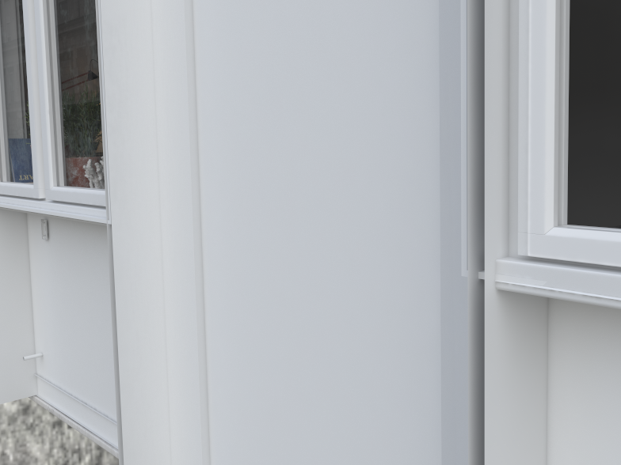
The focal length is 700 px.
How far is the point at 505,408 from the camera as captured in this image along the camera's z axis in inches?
41.9

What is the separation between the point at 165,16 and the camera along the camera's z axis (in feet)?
5.96

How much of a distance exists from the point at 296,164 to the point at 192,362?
0.68 metres

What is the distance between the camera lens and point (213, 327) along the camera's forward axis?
185 centimetres

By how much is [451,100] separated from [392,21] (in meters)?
0.22

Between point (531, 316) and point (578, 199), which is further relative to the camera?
point (578, 199)

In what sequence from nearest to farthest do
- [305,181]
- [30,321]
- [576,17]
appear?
[305,181]
[30,321]
[576,17]

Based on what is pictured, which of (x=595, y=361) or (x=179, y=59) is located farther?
(x=179, y=59)

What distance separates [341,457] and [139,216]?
32.9 inches

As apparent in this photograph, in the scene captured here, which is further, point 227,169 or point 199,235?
point 199,235

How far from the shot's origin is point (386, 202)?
1.36 m

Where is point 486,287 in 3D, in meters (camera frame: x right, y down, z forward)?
(0.25, 0.08, 1.01)

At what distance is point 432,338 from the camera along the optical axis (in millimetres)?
1312

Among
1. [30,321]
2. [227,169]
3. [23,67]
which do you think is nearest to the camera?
[227,169]

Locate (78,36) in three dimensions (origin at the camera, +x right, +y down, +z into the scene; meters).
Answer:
(-0.67, -0.57, 2.01)

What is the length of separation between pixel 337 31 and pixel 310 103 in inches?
6.5

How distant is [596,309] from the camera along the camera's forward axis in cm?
107

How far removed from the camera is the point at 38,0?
2142 millimetres

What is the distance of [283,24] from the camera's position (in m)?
1.52

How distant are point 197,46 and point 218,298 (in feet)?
2.13

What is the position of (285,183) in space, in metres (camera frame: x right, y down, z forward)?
(-0.06, -0.11, 1.57)

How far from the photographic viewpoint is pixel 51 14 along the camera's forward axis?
2.14 metres

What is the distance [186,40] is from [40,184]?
0.84 meters
